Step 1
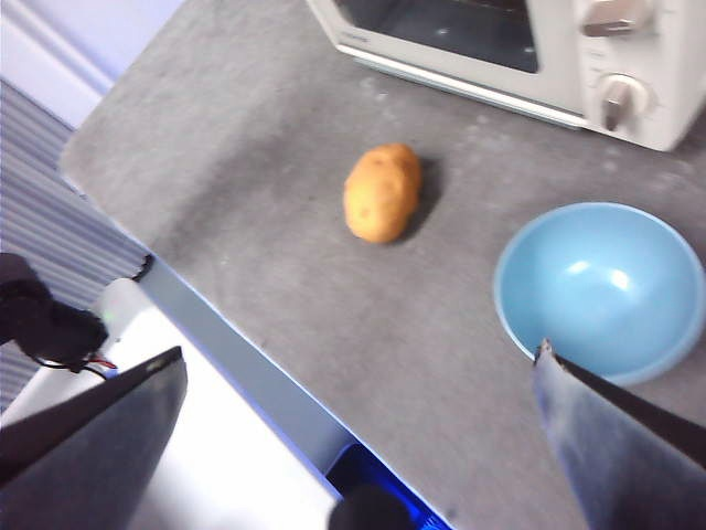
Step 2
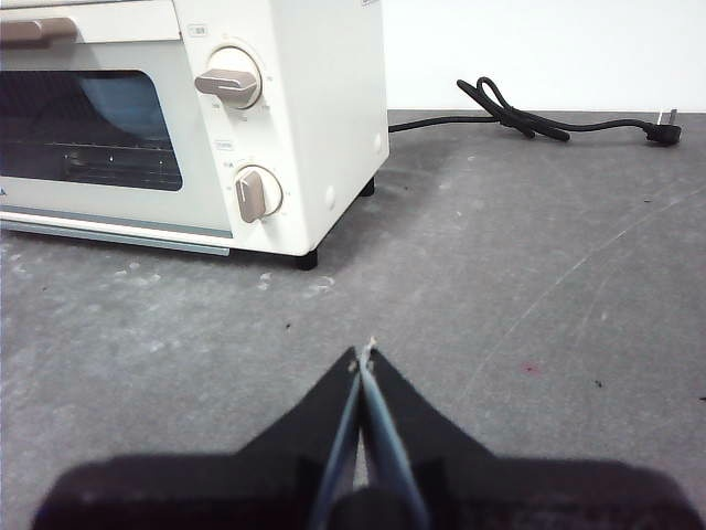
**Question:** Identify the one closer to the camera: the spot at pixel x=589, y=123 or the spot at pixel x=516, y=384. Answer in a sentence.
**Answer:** The spot at pixel x=516, y=384 is closer.

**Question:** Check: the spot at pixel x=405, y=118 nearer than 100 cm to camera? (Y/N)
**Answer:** Y

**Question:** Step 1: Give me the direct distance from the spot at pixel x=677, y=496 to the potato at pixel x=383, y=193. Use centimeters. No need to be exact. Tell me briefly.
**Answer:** Around 36 cm, point to point.

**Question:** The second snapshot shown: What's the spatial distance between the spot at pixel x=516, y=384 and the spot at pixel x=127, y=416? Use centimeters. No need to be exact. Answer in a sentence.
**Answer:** That's roughly 22 cm.

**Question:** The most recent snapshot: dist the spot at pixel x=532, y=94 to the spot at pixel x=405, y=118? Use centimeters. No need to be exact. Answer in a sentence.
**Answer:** It's about 18 cm.

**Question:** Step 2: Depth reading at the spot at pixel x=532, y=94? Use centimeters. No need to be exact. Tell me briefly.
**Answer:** Around 71 cm.

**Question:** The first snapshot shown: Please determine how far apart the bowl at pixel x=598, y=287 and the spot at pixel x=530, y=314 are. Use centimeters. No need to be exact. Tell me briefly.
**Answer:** Estimated: 5 cm.

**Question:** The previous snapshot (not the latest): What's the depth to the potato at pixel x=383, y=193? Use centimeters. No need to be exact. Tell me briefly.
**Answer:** Maybe 42 cm.

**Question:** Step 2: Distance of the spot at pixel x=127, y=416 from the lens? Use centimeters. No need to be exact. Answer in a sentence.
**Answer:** I'd estimate 28 cm.

